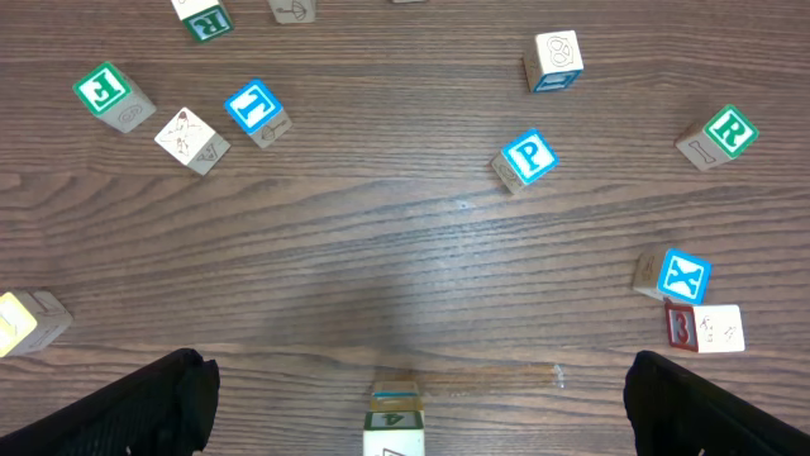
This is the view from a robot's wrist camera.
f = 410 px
Quick one: fingertip distance to the pale yellow cube at (25,321)? 286 millimetres.
What distance is the red-and-white cube at (708,328) from the camera at? 265 millimetres.
The red-and-white cube at (708,328) is on the left or the right of the end effector? Right.
